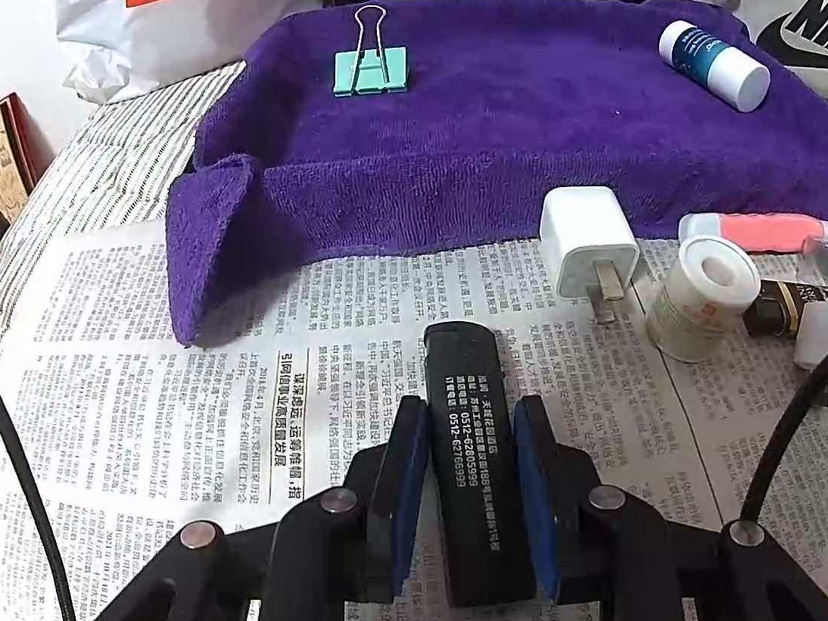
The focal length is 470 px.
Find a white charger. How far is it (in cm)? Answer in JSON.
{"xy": [588, 244], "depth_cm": 13.6}
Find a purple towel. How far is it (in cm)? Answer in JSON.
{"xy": [529, 97], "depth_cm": 23.6}
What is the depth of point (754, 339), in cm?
14.3
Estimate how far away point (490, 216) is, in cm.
15.8
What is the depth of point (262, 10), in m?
0.280
